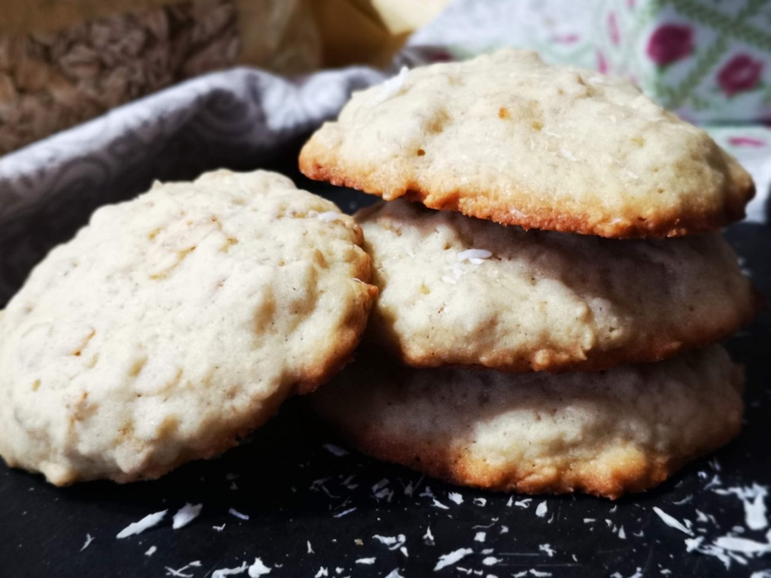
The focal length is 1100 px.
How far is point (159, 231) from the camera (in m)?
0.178
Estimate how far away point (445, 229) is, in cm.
17.5
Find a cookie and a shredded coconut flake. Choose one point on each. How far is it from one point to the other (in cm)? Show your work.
Cookie: at (531, 151), depth ≈ 16.2 cm
Shredded coconut flake: at (142, 524), depth ≈ 16.3 cm
Offset across the image ≈ 8.0 cm
Depth offset = 16.3 - 16.2 = 0.1 cm
Distance = √(offset across the image² + depth offset²) = √(8.0² + 0.1²) = 8.0 cm
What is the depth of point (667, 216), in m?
0.157
